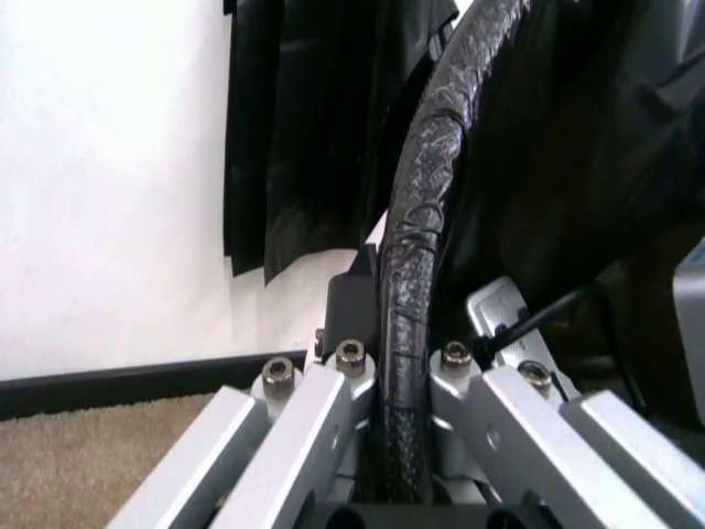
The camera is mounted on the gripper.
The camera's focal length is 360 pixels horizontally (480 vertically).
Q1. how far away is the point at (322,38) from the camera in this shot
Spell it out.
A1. fifteen inches

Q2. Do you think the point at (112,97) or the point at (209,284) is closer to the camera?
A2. the point at (112,97)

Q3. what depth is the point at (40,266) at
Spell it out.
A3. sixteen inches

